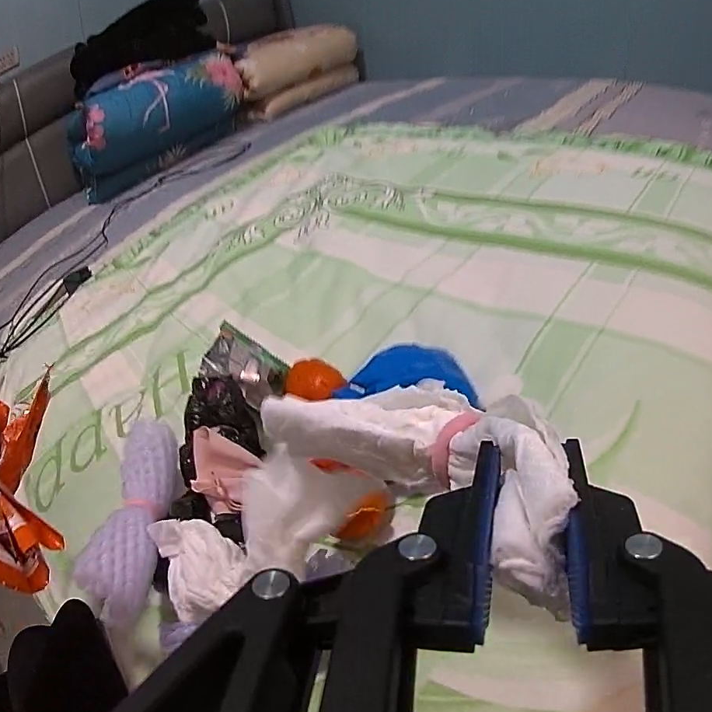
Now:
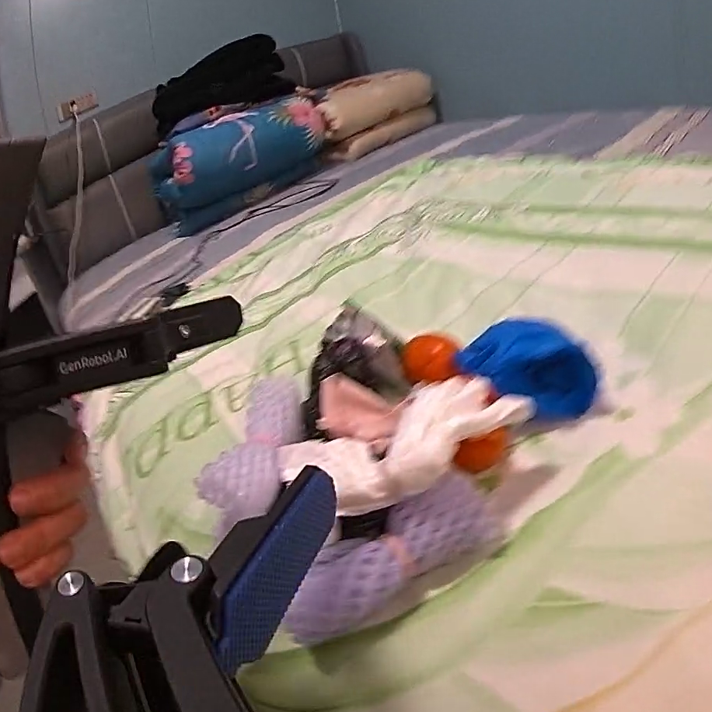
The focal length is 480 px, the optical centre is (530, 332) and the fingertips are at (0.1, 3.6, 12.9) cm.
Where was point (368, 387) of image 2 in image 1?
[244, 433]
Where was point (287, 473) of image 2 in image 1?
[160, 554]
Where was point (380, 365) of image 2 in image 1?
[256, 405]
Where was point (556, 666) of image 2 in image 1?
out of view
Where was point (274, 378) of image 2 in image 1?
[151, 416]
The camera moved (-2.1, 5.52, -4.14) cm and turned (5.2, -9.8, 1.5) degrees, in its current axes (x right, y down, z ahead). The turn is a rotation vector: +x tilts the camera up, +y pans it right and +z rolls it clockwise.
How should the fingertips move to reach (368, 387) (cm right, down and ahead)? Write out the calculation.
Match in image 1: (244, 433)
Lens distortion: too large to triangulate
Depth by eye ≈ 33.7 cm
Right of the camera ≈ -11.9 cm
Down from the camera ≈ 4.1 cm
From the fingertips = (right, down, depth) - fingertips = (-11.9, 4.1, 33.7) - (0.1, 3.6, 12.9) = (-12.0, 0.5, 20.8) cm
Is that point where the fingertips would close? no
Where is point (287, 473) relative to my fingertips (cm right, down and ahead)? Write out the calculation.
Match in image 1: (160, 554)
Lens distortion: too large to triangulate
Depth by eye ≈ 23.2 cm
Right of the camera ≈ -13.4 cm
Down from the camera ≈ 7.8 cm
From the fingertips = (right, down, depth) - fingertips = (-13.4, 7.8, 23.2) - (0.1, 3.6, 12.9) = (-13.5, 4.2, 10.3) cm
Is that point where the fingertips would close? no
